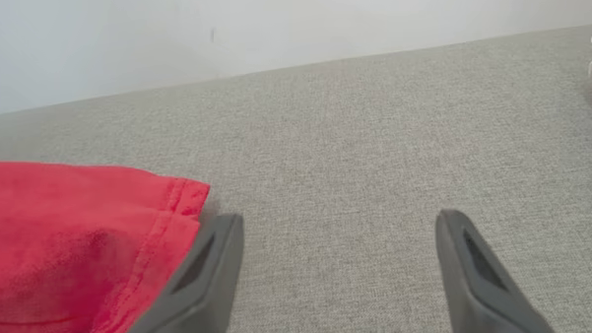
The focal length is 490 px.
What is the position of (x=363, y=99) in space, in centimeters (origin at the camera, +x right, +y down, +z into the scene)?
(5.0, -5.0, 35.6)

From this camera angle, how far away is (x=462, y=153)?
0.272 meters

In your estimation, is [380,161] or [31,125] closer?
[380,161]

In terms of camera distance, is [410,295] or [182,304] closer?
[182,304]

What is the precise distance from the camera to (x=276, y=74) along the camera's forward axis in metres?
0.451

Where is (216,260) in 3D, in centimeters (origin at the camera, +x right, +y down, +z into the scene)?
(-1.6, 1.8, 9.5)

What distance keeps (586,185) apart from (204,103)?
0.288 metres

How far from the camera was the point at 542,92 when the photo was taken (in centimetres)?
31.8

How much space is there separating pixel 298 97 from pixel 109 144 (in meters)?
0.142

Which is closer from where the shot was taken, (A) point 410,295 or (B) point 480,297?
(B) point 480,297

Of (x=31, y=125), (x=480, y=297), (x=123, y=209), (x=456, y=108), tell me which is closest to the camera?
(x=480, y=297)

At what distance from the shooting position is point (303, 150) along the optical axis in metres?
0.306

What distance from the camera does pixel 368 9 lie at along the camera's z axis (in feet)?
1.939

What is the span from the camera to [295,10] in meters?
0.600

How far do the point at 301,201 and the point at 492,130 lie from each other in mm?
126

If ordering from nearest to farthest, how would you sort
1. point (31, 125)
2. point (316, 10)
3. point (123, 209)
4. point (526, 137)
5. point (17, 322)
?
point (17, 322), point (123, 209), point (526, 137), point (31, 125), point (316, 10)

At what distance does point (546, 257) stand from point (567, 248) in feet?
0.040

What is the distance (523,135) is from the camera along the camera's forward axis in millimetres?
277

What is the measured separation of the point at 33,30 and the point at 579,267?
2.149ft

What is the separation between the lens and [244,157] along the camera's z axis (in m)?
0.310

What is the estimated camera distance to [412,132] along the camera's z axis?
30.2 centimetres

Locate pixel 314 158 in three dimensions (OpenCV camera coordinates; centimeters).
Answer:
(1.2, -0.5, 29.5)

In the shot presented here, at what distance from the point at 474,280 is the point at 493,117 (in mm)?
242
